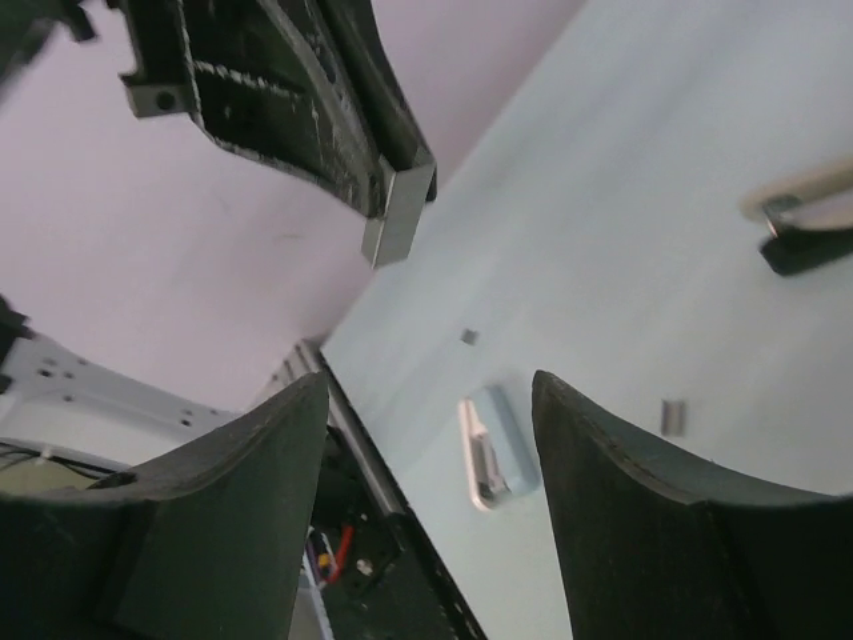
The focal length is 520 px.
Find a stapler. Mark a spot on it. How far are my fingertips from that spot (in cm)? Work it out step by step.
Where the fingertips would meet: pixel (428, 382), depth ≈ 14.9 cm
Stapler: pixel (807, 210), depth ≈ 35.1 cm
Ahead = object depth − fingertip depth = 35.1 − 14.9 = 20.2 cm
Right of the fingertips ≈ 25.6 cm
Down from the fingertips ≈ -9.4 cm
Total distance = √(ahead² + right² + down²) = √(20.2² + 25.6² + (-9.4)²) = 33.9 cm
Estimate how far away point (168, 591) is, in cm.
6.3
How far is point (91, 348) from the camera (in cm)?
67.8
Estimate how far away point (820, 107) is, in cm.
40.2
